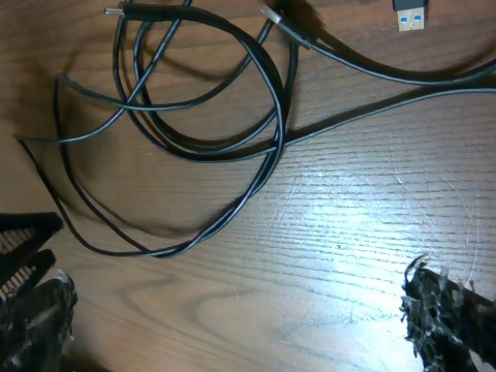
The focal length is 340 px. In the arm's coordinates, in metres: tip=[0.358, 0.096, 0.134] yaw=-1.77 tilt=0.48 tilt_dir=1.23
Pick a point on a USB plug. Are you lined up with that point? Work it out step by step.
USB plug: pixel (408, 16)
Spot straight below the gripper: (333, 167)
Offset right in the image ≈ 0.030 m
Offset up in the image ≈ 0.086 m
Image right, in the arm's axes = (cos(yaw), sin(yaw)) = (cos(-1.77), sin(-1.77)) = (-0.198, -0.980)
Image up, in the arm's axes = (-sin(yaw), cos(yaw)) = (0.980, -0.198)
Move = offset right * image right + offset up * image up = 0.030 * (-0.198, -0.980) + 0.086 * (0.980, -0.198) = (0.078, -0.046) m
Goal = tip + move = (0.358, 0.096) + (0.078, -0.046) = (0.436, 0.050) m
Distance to move = sqrt(0.078^2 + (-0.046)^2) = 0.091 m
Lined up (within 0.02 m)? 0.091 >= 0.02, so no
